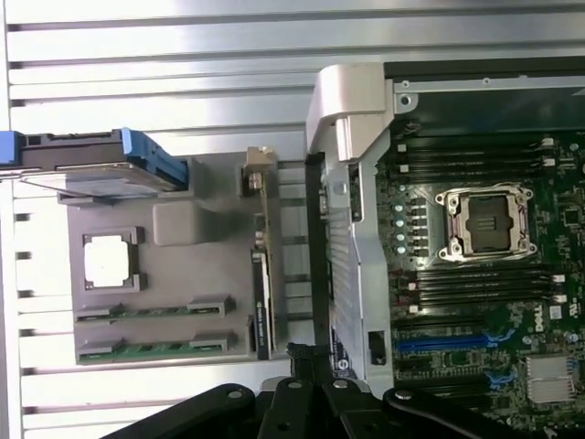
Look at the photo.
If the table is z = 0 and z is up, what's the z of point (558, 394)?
2.4 cm.
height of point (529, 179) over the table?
2.1 cm.
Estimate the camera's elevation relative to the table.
37.9 cm.
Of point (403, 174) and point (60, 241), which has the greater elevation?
Point (403, 174).
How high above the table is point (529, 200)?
1.9 cm.
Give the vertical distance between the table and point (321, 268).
1.7 cm.
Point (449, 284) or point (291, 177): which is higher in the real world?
Point (449, 284).
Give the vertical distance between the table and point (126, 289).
1.9 cm.
